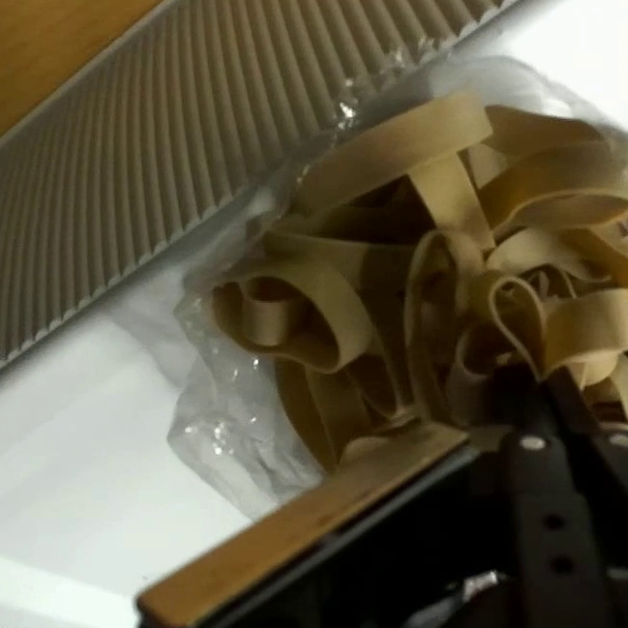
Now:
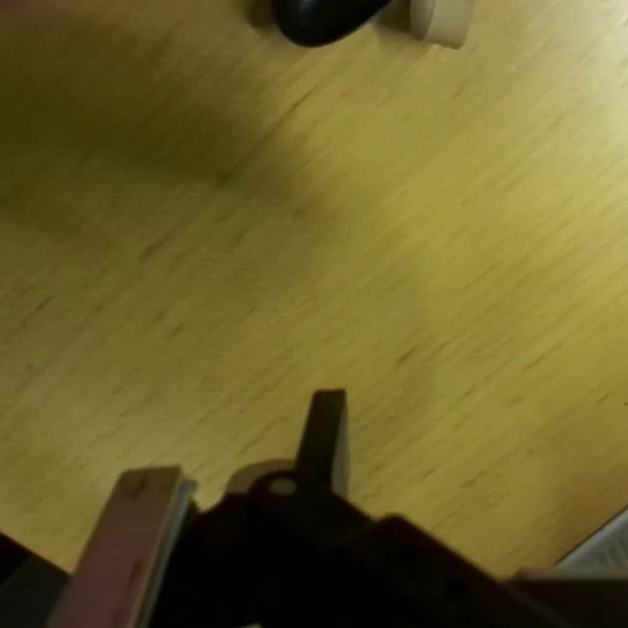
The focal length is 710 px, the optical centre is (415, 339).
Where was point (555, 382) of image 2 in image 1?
out of view
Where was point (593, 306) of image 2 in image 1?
out of view
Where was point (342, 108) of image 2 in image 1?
out of view
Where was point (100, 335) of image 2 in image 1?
out of view
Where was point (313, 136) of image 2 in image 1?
out of view
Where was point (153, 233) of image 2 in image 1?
out of view
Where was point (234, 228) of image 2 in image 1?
out of view
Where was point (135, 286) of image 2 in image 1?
out of view
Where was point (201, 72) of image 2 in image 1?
out of view
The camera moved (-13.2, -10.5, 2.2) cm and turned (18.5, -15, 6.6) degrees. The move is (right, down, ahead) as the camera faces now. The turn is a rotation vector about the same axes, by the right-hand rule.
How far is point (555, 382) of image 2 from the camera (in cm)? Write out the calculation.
Match in image 1: out of view, so can't triangulate
Depth by eye ≈ 29.5 cm
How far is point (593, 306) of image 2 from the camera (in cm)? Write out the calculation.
Match in image 1: out of view, so can't triangulate
Depth by eye ≈ 28.1 cm
